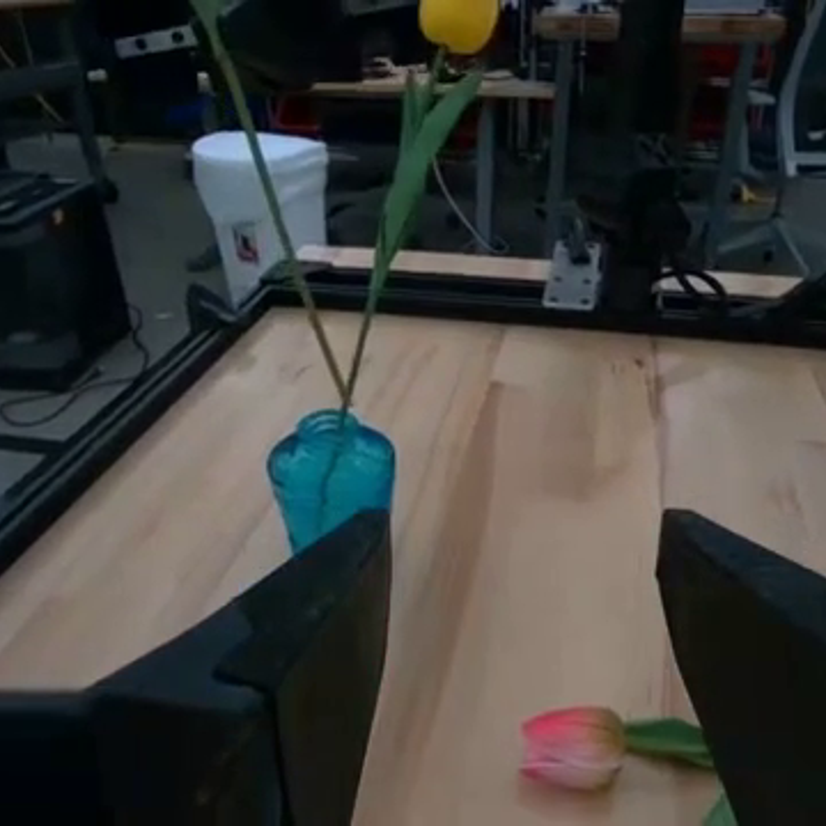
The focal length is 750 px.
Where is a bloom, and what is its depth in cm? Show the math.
Position in the image: (572, 735)
Edges: (526, 747), (625, 747)
Size in pixels = 625 - 526 = 99 px
Real size ~ 4.4 cm
Depth = focal length * real size / size in pixels = 750 * 4.4 / 99 = 33.3 cm
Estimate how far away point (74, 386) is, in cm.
227.7
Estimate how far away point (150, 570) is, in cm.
44.3
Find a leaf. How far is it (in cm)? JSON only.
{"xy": [659, 737], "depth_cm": 34.6}
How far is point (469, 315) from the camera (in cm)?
74.1
